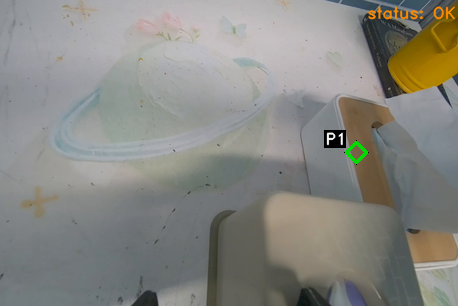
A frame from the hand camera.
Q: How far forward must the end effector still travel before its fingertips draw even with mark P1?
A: Approx. 12.4 cm
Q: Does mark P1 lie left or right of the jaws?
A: Right
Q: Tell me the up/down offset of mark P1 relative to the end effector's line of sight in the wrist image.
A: Up by 2.4 cm
